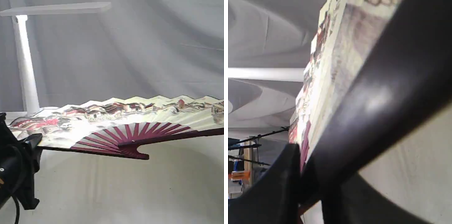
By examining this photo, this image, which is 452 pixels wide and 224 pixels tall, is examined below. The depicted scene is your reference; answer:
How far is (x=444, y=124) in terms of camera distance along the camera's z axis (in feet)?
1.097

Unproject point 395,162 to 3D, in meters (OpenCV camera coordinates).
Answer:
(0.080, 0.073, 0.428)

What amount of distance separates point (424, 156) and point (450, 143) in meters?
0.047

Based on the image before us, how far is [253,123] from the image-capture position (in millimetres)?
2887

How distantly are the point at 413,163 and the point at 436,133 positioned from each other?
6.1cm

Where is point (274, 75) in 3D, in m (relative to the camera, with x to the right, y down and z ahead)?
(-0.137, -0.076, 0.577)

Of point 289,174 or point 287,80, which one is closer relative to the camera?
point 289,174

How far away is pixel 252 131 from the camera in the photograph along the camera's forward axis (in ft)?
10.088

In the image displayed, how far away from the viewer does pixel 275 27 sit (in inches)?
64.53

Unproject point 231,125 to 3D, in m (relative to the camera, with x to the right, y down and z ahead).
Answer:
(-1.130, 0.146, 2.842)

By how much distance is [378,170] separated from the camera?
47.2 centimetres

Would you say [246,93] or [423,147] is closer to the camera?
[423,147]

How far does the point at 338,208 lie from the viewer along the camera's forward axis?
78 mm

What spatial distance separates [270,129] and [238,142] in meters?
0.370

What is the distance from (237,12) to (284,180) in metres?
1.630

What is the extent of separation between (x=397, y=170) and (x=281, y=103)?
230.6cm

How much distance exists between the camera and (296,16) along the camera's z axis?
1571mm

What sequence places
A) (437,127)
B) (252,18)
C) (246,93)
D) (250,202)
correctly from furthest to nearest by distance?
(246,93) → (252,18) → (437,127) → (250,202)

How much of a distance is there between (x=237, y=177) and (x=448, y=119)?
10.433ft

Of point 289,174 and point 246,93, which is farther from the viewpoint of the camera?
point 246,93

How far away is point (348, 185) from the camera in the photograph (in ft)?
0.272

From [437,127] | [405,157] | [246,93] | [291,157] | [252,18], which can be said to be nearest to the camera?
[291,157]

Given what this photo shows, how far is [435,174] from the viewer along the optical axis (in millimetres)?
352
